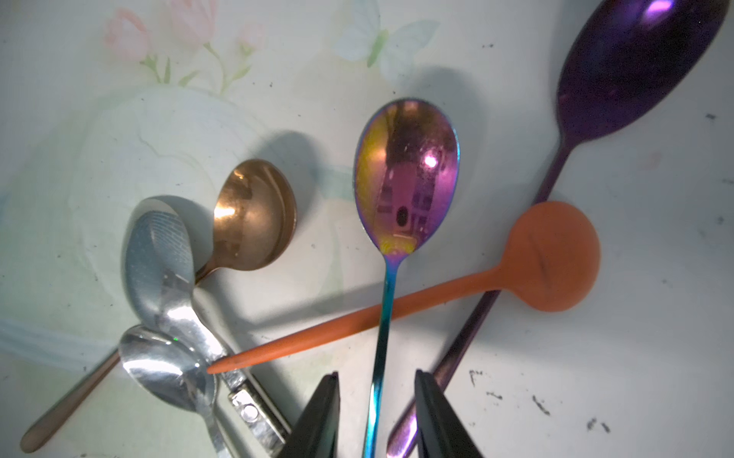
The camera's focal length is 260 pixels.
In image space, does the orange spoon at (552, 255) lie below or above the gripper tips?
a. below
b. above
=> b
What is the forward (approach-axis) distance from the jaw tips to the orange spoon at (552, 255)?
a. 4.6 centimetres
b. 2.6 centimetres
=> b
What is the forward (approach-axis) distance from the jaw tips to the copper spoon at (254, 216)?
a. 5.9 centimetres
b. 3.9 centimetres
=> b
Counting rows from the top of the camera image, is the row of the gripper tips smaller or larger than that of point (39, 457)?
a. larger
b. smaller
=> b
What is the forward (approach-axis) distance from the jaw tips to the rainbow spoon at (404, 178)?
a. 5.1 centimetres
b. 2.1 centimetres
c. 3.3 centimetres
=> c
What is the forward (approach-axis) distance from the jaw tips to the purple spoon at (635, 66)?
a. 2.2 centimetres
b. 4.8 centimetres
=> b
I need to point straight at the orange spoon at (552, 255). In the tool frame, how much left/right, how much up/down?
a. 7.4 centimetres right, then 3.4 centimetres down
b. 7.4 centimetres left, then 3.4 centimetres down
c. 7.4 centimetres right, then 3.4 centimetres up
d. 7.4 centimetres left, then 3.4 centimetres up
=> c
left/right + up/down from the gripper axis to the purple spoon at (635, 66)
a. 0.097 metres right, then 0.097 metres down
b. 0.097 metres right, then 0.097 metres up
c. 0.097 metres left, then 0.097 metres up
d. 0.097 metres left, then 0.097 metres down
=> b
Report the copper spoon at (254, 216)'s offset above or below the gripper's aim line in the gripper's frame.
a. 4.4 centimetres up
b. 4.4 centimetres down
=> a
